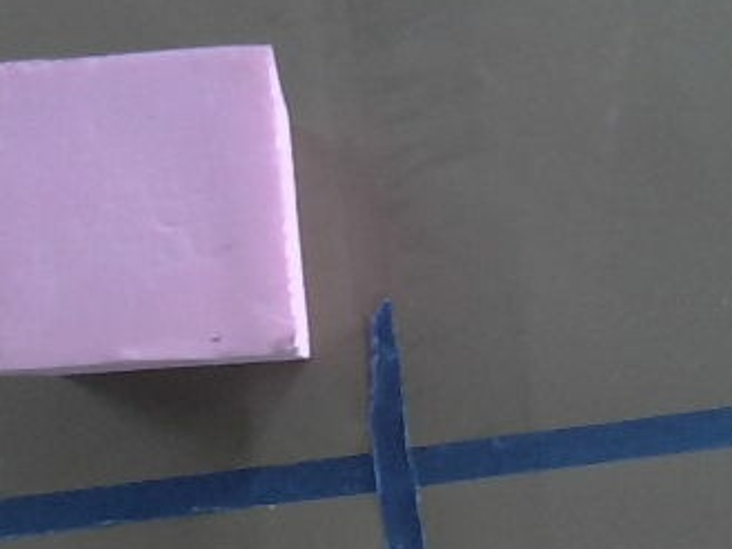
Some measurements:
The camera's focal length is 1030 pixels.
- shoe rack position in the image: not in frame
